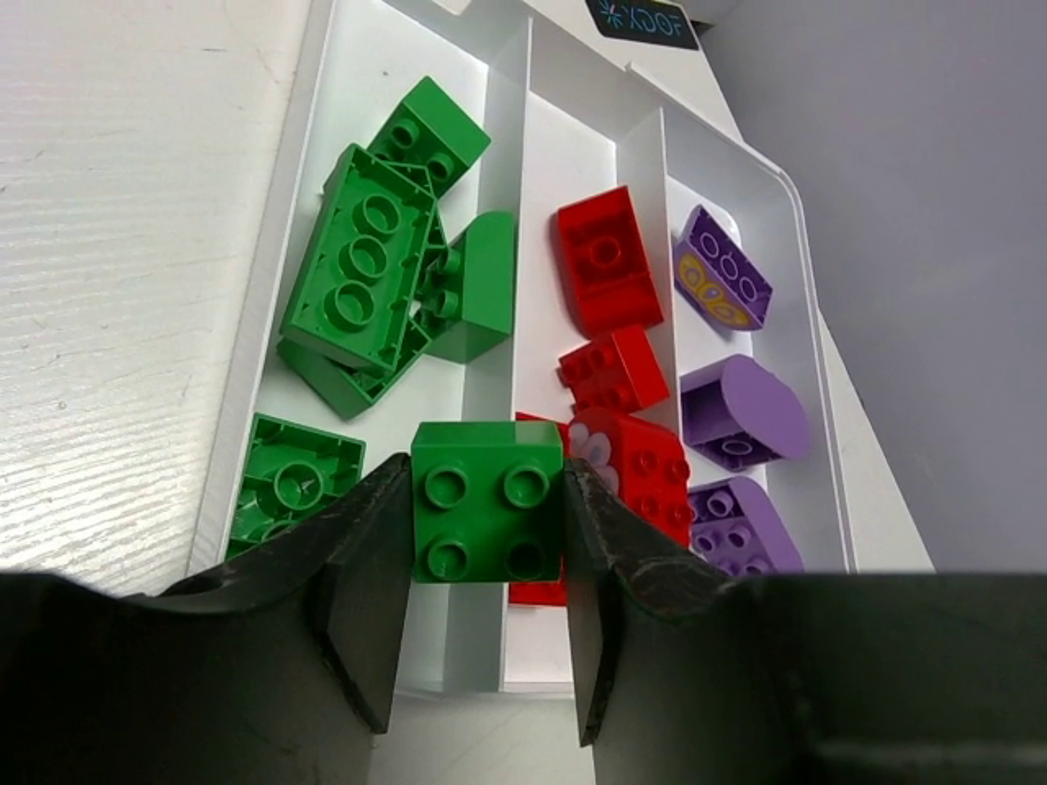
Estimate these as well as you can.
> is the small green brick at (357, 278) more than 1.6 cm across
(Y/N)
Y
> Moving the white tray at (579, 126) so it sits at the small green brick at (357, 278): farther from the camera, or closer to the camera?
closer
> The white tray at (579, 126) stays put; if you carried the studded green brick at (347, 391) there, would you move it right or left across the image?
right
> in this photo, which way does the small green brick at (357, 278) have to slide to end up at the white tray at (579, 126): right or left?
right
